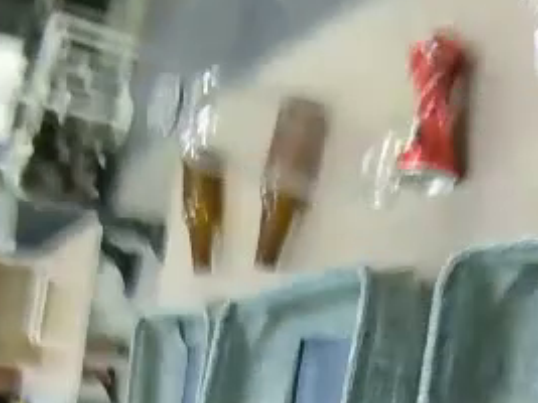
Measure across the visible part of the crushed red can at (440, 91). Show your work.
Actual size ≈ 13.9 cm
Edge pixels: (427, 194), (448, 33)
Apparent size = √((448 - 427)² + (194 - 33)²) = 162 px
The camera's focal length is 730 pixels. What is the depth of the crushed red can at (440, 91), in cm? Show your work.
Distance from the camera = focal length · actual size / apparent size = 730 · 13.9 / 162 = 62.6 cm
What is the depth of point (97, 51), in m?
4.857
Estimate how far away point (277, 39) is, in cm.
319.1
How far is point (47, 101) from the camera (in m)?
4.957
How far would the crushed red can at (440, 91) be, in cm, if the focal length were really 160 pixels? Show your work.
Distance from the camera = focal length · actual size / apparent size = 160 · 13.9 / 162 = 13.7 cm
